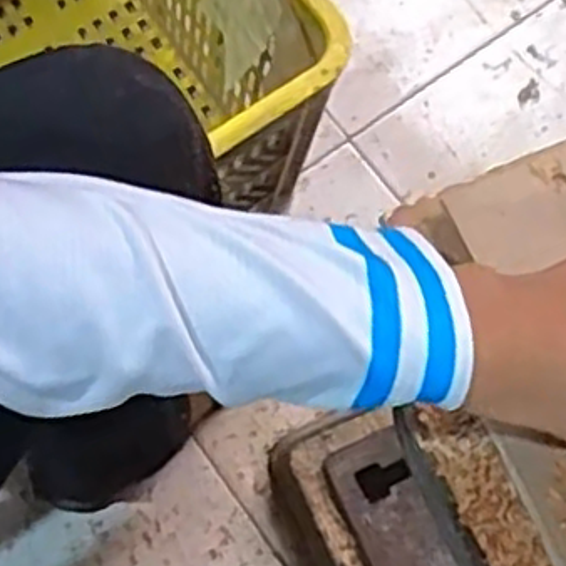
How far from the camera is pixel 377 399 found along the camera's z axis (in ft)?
1.15

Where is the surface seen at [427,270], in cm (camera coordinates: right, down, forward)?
(5.3, -0.5, 36.5)

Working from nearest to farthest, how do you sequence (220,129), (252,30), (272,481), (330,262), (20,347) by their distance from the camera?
(20,347), (330,262), (220,129), (252,30), (272,481)

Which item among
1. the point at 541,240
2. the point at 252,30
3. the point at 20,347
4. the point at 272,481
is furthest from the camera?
the point at 272,481

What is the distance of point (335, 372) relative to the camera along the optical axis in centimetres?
34.5

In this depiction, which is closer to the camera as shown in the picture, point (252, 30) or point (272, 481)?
point (252, 30)

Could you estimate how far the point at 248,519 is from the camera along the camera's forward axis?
852mm

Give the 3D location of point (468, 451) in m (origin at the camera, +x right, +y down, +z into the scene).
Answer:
(0.075, 0.068, 0.413)

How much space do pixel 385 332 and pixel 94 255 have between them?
104mm

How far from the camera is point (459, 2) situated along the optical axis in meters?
1.01

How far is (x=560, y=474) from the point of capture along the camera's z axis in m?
0.40

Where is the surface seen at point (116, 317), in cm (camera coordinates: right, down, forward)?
(-5.6, 1.1, 32.4)

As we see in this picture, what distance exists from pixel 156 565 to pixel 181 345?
55.5 centimetres

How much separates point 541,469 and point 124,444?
0.34 m

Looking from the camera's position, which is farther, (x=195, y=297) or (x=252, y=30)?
(x=252, y=30)

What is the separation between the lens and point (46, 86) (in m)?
0.39

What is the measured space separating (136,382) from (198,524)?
0.54 m

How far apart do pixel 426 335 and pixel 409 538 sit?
50.0cm

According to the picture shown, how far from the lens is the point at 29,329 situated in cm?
31.9

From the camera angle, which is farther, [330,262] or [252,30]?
[252,30]

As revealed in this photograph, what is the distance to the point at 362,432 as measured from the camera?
2.757ft

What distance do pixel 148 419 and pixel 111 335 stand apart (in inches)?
12.99

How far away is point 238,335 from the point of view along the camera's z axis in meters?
0.34
